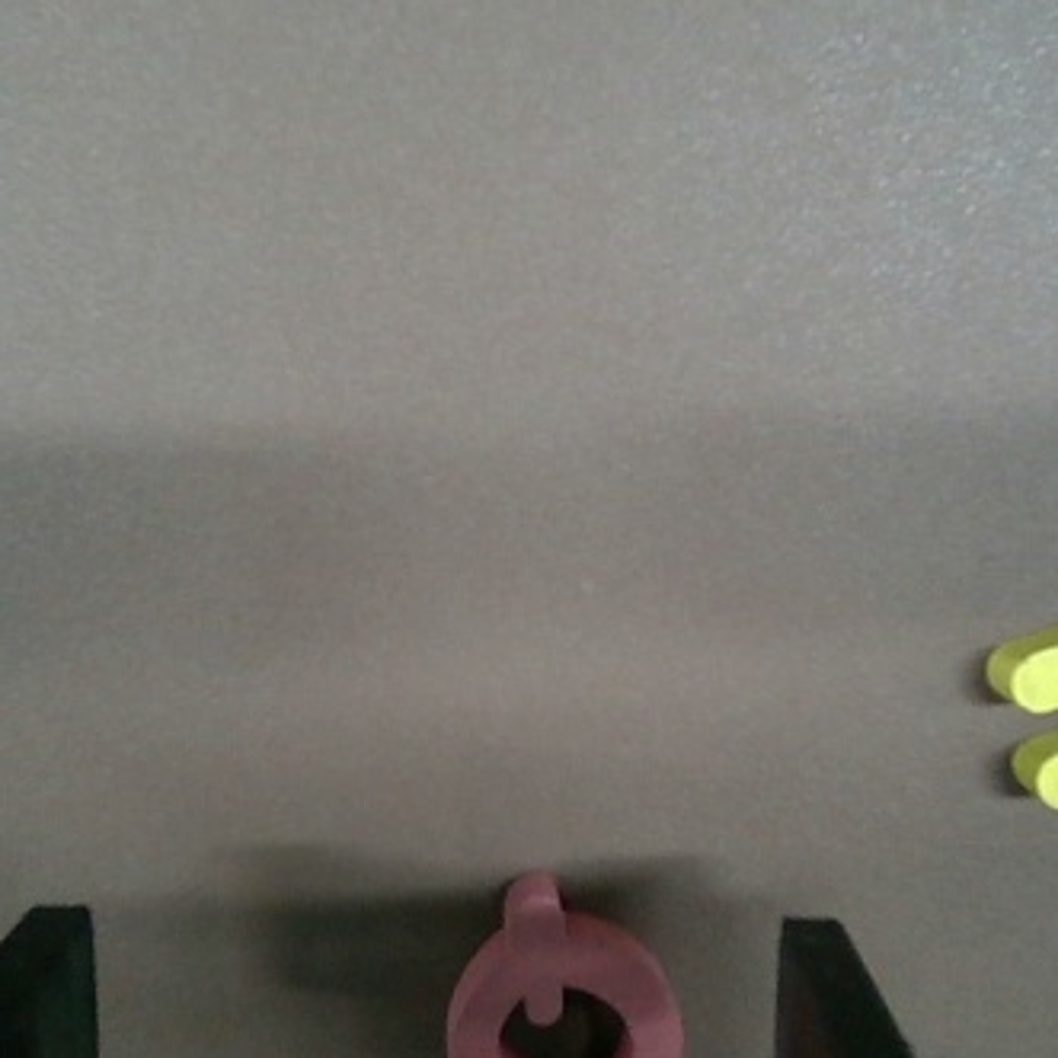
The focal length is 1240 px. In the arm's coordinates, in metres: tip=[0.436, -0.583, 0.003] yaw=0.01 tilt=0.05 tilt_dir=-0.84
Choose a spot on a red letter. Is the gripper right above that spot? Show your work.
Red letter: at (564, 1027)
Going straight down, the gripper lands at: (439, 948)
Offset right in the picture ≈ 0.017 m
Offset up in the picture ≈ -0.010 m
Picture right, in the arm's axes = (cos(yaw), sin(yaw)) = (cos(0.01), sin(0.01)) = (1.000, 0.010)
Picture up, in the arm's axes = (-sin(yaw), cos(yaw)) = (-0.010, 1.000)
Move = offset right × picture right + offset up × picture up = 0.017 × (1.000, 0.010) + (-0.010) × (-0.010, 1.000) = (0.017, -0.010) m
Goal = tip + move = (0.436, -0.583) + (0.017, -0.010) = (0.453, -0.593) m
Length of the move = √(0.017² + (-0.010)²) = 0.01972 m
Lined up (within 0.02 m)? 0.01972 < 0.02, so yes
